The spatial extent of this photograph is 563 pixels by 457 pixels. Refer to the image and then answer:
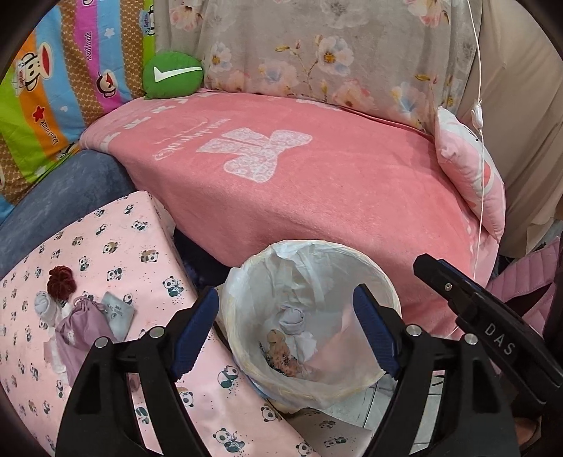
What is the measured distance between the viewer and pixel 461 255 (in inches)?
12.65

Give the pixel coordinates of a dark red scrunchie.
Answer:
(62, 278)

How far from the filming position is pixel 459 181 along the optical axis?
0.44 metres

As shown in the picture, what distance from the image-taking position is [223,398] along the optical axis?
0.609 feet

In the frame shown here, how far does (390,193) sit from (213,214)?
37.4 centimetres

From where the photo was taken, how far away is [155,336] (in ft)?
0.23

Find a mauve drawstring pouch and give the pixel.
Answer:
(77,330)

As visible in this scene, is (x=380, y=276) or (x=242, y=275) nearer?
(x=242, y=275)

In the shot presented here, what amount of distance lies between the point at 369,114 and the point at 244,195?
2.281 ft

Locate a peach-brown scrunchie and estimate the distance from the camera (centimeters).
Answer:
[282,355], 40.8 centimeters

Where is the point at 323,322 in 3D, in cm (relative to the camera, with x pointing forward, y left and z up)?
(45.1, -8.3, -20.8)

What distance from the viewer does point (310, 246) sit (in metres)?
0.34

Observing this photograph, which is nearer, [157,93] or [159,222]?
[159,222]

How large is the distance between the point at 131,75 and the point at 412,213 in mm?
1319

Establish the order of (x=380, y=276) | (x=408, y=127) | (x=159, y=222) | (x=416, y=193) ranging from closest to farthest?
1. (x=380, y=276)
2. (x=159, y=222)
3. (x=416, y=193)
4. (x=408, y=127)

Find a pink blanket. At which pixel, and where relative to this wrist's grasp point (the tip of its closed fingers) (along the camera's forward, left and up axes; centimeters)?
(317, 183), offset (28.0, -6.0, 12.6)

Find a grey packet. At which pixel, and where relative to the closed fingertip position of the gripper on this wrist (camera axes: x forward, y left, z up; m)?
[120,311], offset (0.097, 0.240, -0.082)

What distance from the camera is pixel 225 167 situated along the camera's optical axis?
0.41 metres

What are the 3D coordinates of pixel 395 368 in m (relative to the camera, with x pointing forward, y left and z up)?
(0.063, -0.042, -0.053)

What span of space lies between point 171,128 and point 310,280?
1.971 feet

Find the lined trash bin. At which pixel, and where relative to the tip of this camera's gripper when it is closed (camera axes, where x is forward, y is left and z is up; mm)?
(387,281), offset (169, -155, -44)

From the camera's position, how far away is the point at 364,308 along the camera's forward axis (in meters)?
0.10

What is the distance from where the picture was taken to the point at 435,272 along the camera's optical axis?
0.12 meters
